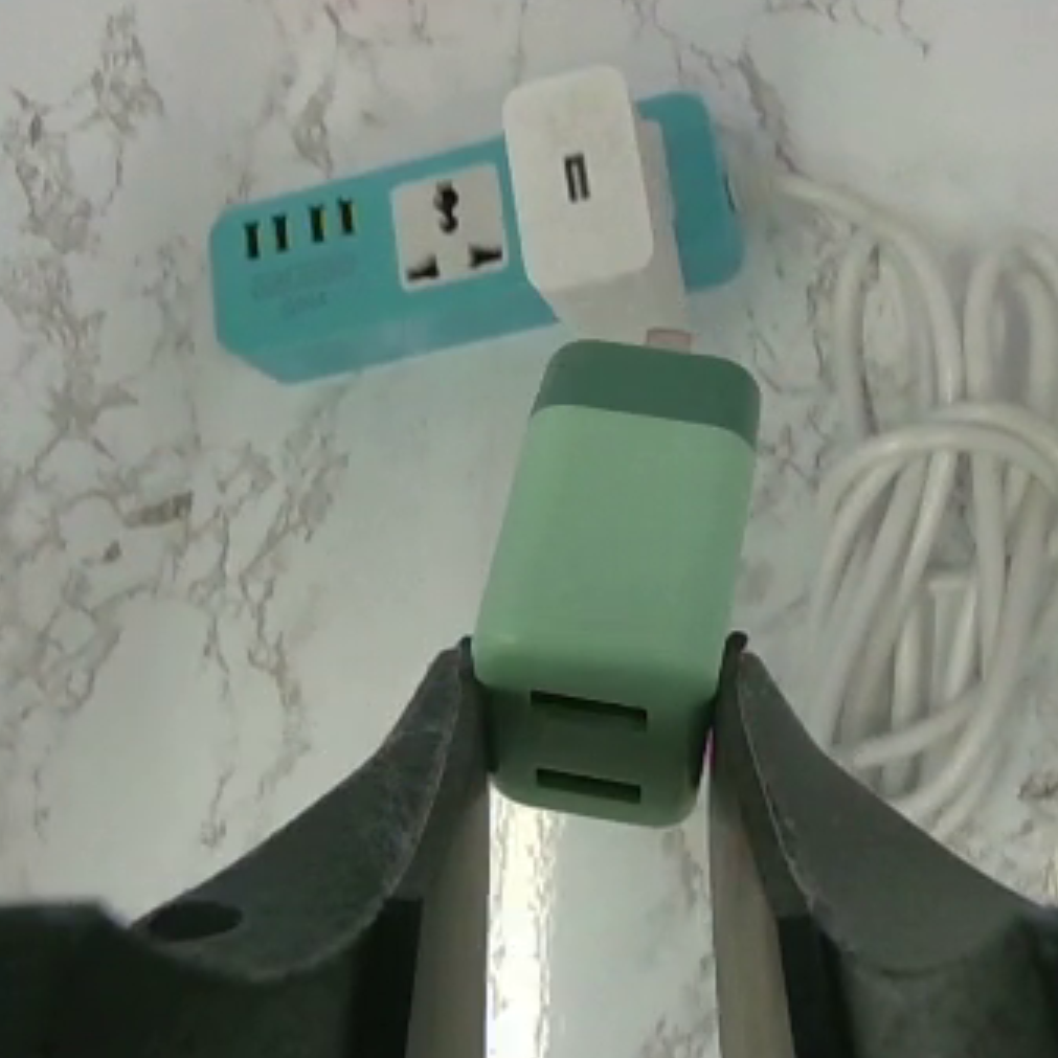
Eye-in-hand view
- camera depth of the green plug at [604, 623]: 13 centimetres
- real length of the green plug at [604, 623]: 5 centimetres
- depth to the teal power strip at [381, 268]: 36 centimetres
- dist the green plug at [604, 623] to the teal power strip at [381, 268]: 26 centimetres
